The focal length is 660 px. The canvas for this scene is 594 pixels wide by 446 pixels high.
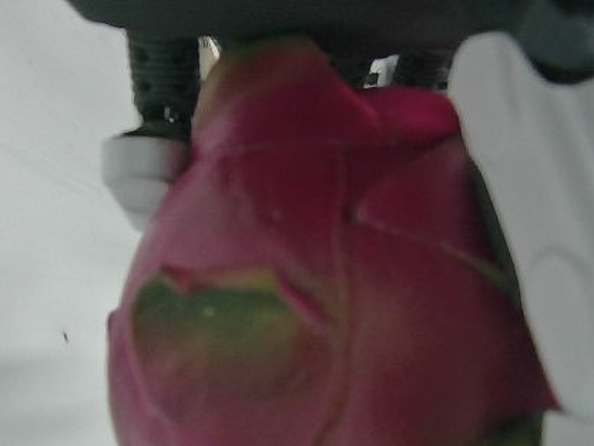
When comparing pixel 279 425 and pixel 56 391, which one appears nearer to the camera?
pixel 279 425

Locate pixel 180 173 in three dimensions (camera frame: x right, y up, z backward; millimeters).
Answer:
(-20, 9, -112)

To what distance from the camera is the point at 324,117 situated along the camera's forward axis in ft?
0.32

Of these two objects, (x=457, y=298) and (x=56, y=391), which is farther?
(x=56, y=391)

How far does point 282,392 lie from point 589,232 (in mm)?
41

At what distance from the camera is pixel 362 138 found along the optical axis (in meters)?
0.10

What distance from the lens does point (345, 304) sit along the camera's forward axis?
8.4 cm

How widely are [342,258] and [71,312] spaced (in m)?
0.41

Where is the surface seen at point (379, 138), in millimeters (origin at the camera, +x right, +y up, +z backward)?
(12, 12, -95)

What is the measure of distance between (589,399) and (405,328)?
0.02 metres

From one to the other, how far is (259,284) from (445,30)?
4.7 centimetres

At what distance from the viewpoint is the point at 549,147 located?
72 millimetres

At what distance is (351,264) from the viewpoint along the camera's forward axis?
8.6 centimetres

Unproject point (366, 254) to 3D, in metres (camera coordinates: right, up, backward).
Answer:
(0.009, -0.004, -0.086)

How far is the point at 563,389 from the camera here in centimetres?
7.1

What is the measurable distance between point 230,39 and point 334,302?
0.158 ft

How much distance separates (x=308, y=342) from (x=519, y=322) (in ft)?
0.09

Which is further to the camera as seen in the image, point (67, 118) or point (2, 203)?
point (67, 118)

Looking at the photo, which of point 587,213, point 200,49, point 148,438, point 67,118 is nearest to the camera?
point 587,213

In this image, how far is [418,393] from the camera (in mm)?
81

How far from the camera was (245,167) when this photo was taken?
9.5cm

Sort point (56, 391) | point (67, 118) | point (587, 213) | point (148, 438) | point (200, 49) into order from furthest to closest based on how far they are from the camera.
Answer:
point (67, 118)
point (56, 391)
point (200, 49)
point (148, 438)
point (587, 213)

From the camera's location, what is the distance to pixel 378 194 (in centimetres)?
9.0
